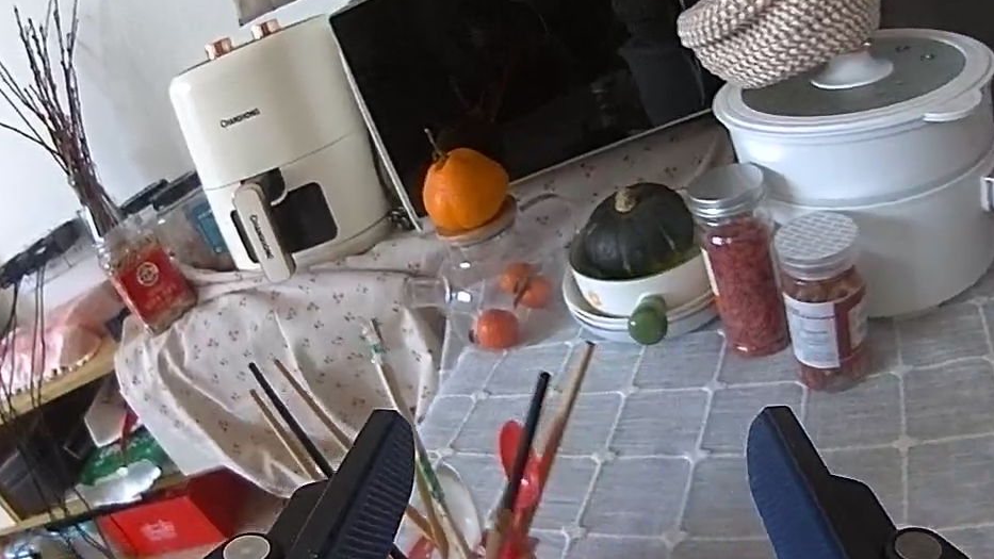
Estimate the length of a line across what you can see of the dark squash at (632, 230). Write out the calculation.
True span: about 8.0 cm
Opposite edges: (623, 189), (642, 276)
Apparent span = sqrt((642 - 623)^2 + (276 - 189)^2) = 89 px
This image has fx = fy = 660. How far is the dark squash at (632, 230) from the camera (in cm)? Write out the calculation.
Distance from the camera = focal length * true span / apparent span = 660 * 8.0 / 89 = 59.3 cm
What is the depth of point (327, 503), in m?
0.084
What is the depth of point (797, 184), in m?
0.449
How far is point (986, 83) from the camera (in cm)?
38.5
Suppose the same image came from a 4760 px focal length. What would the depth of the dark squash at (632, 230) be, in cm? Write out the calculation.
Distance from the camera = focal length * true span / apparent span = 4760 * 8.0 / 89 = 427.9 cm
